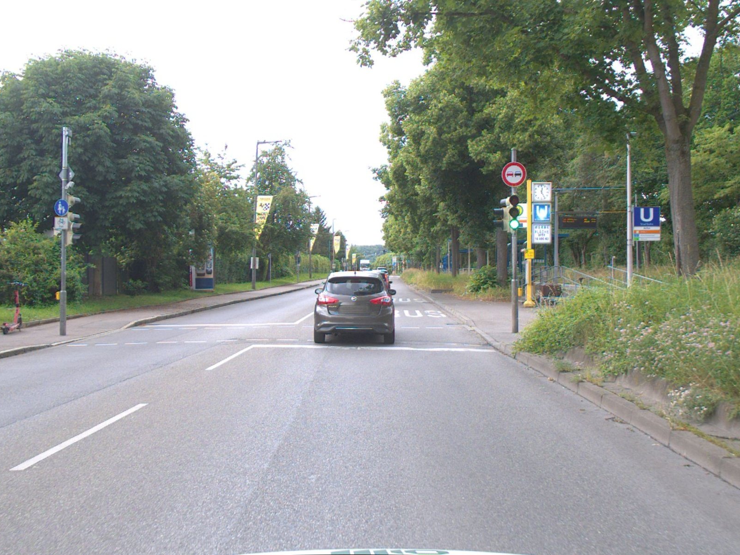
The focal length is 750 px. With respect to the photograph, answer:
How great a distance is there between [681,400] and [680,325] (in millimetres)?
914

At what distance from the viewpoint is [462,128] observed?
1278 inches

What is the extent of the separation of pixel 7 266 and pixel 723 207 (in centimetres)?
4595

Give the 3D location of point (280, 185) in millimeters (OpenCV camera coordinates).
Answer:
(-9063, -8925, 75461)

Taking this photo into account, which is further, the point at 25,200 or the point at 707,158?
the point at 707,158

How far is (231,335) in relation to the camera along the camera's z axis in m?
18.4

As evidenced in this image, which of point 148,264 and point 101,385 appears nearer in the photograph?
point 101,385

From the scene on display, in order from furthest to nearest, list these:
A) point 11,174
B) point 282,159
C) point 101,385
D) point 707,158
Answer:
point 282,159 → point 707,158 → point 11,174 → point 101,385

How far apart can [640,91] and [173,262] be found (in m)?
30.7

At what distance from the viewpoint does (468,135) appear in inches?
1272

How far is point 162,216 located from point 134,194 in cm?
277

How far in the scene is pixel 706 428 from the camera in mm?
6713

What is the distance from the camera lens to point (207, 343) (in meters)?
16.5

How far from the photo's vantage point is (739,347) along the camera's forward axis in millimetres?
7284

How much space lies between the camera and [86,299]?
30048 mm

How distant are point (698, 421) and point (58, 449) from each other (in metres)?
5.86

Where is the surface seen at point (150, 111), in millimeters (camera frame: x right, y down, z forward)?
(-8843, -6353, 29802)

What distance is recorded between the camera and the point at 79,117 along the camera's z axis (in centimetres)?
2835

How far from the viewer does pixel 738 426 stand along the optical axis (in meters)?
6.63

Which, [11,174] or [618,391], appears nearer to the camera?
[618,391]

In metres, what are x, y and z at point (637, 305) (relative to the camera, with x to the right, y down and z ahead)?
(3.77, 0.38, 10.67)

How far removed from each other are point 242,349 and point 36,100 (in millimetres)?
17860

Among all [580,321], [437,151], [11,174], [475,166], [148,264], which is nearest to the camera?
[580,321]
